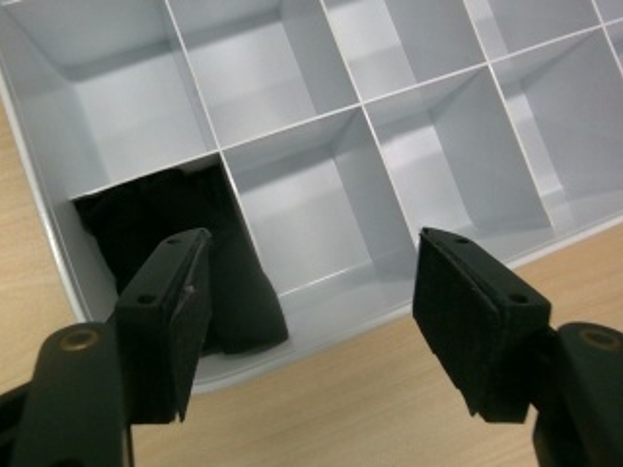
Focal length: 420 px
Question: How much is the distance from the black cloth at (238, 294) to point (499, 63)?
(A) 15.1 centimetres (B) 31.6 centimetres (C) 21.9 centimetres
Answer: (A)

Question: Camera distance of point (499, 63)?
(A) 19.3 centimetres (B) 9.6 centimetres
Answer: (A)

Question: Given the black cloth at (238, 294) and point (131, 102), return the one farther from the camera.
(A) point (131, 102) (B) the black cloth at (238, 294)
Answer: (A)

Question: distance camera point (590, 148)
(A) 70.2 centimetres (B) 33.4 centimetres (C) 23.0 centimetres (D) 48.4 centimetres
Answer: (C)

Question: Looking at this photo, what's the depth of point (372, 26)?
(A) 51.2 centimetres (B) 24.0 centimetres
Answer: (B)

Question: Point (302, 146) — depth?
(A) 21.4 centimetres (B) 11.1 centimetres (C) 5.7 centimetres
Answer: (A)

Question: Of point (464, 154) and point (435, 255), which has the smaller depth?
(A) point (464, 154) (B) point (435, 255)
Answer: (B)

